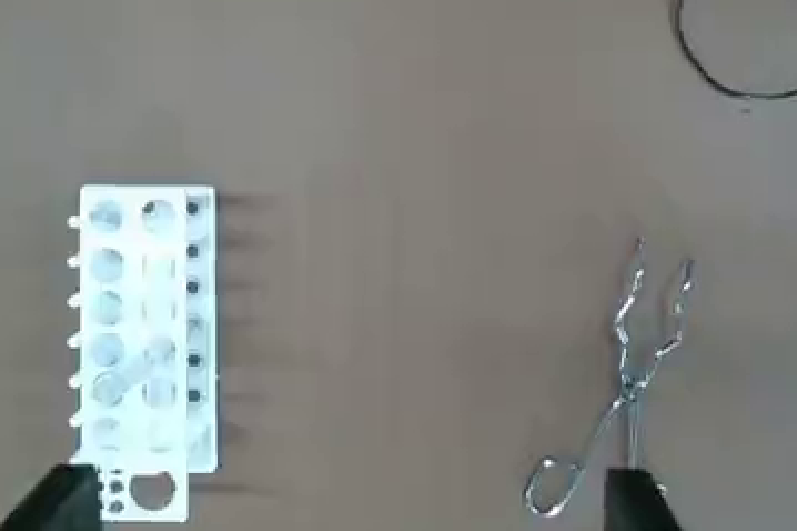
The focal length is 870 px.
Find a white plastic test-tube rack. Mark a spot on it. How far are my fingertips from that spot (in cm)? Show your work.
Where the fingertips would meet: pixel (357, 480), depth ≈ 15.6 cm
White plastic test-tube rack: pixel (147, 352), depth ≈ 56.5 cm
Forward = object depth - fingertip depth = 56.5 - 15.6 = 40.9 cm
Right of the fingertips ≈ -16.0 cm
Down from the fingertips ≈ 4.9 cm
Straight-line distance = √(forward² + right² + down²) = √(40.9² + (-16.0)² + 4.9²) = 44.2 cm
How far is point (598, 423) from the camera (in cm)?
66.8
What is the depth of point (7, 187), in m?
0.657
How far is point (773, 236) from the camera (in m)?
0.663
